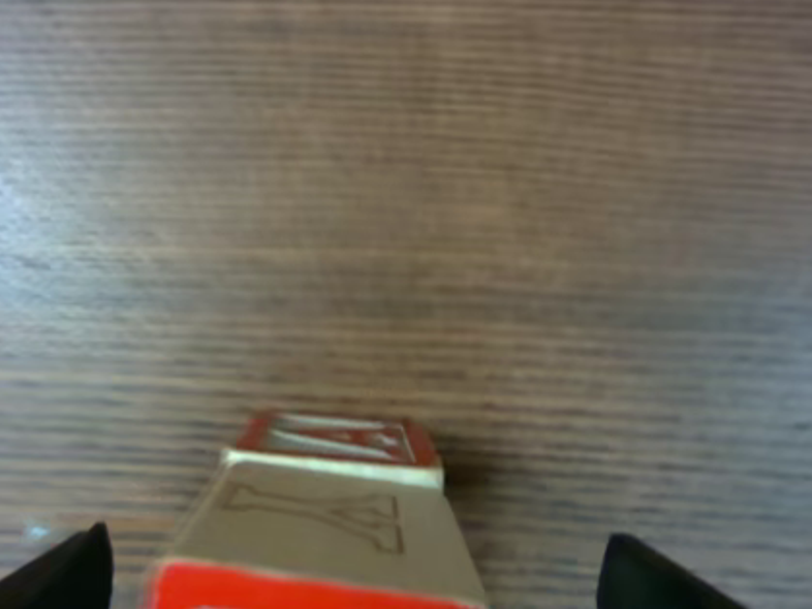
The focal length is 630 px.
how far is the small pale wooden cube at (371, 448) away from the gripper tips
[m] 0.019 metres away.
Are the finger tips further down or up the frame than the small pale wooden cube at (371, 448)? In the frame, the finger tips appear further down.
